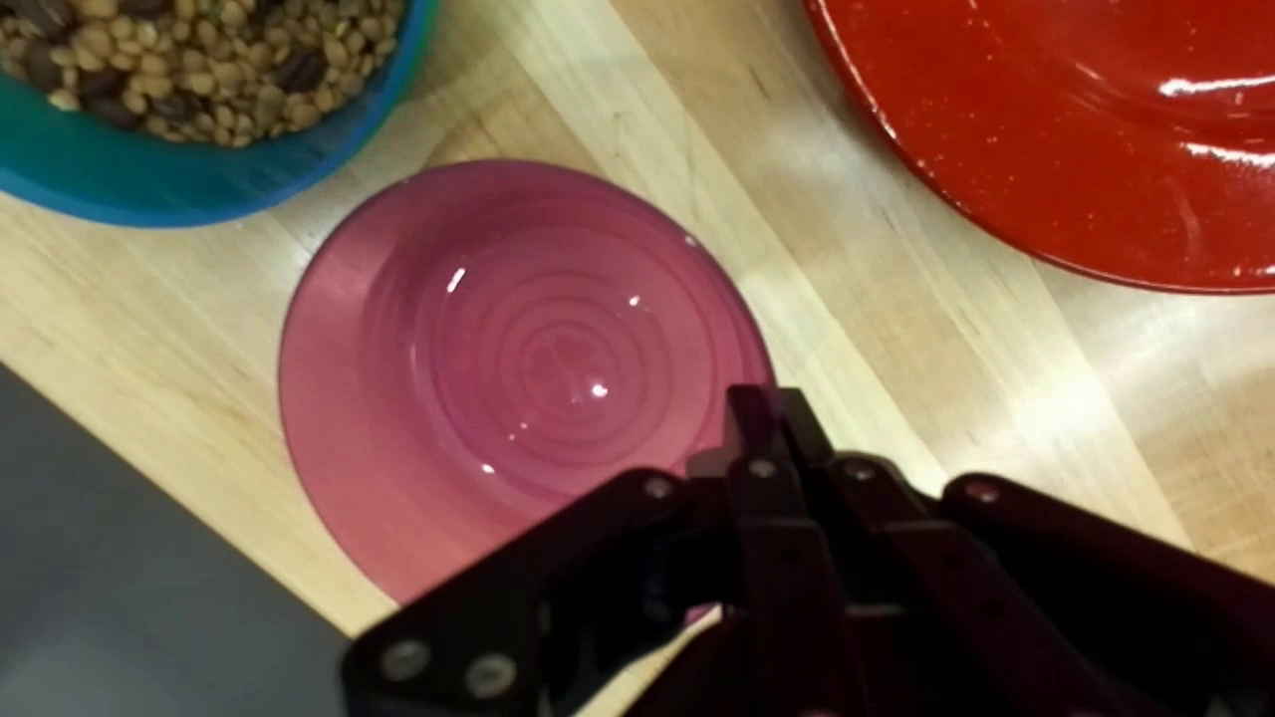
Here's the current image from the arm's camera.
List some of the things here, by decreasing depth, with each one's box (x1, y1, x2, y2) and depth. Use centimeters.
red plate: [806, 0, 1275, 293], 17.7 cm
dried bean: [274, 48, 327, 93], 16.2 cm
dried bean: [150, 93, 199, 122], 15.9 cm
dried bean: [85, 97, 142, 131], 15.9 cm
dried bean: [80, 68, 128, 97], 15.7 cm
dried bean: [25, 44, 62, 93], 15.5 cm
blue bowl: [0, 0, 440, 228], 14.8 cm

